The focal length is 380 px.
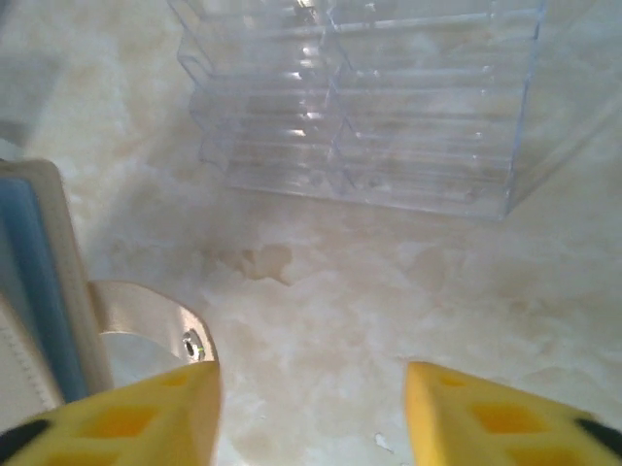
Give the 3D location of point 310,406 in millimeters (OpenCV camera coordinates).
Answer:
(0, 100, 224)

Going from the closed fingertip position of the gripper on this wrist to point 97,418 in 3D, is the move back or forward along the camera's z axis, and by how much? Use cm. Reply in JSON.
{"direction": "back", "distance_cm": 2.6}

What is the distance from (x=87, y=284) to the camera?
127 mm

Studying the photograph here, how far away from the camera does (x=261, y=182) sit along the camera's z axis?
281 millimetres

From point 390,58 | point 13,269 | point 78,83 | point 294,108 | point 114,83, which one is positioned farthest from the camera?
point 78,83

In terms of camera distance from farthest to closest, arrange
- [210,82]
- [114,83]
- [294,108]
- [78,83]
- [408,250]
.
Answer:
[78,83]
[114,83]
[210,82]
[294,108]
[408,250]

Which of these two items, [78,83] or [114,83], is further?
[78,83]

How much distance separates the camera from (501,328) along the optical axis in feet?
0.647

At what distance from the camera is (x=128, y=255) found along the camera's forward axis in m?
0.313

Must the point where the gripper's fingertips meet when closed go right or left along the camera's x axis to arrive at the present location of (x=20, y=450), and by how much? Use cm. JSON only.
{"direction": "left", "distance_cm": 4.4}

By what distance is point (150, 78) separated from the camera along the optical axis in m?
0.365

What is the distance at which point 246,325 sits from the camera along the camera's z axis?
25.5cm

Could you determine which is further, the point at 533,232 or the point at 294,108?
the point at 294,108

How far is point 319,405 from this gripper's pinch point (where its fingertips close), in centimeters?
14.4

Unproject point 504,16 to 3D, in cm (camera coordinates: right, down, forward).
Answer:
(12.4, -14.2, 24.2)

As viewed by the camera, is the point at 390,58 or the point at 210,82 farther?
the point at 210,82

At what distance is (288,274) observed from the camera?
9.97 inches

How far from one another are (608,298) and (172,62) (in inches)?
14.94

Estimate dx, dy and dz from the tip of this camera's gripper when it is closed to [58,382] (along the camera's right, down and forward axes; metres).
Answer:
(-0.080, 0.011, 0.026)

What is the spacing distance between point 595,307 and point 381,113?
0.166 meters

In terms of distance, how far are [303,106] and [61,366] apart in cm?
22.8

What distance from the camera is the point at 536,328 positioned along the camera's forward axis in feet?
0.627

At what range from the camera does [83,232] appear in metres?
0.343

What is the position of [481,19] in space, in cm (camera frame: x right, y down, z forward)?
(11.2, -14.3, 24.8)

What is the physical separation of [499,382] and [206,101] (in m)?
0.297

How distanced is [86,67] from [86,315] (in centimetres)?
39.9

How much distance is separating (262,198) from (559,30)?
0.213 metres
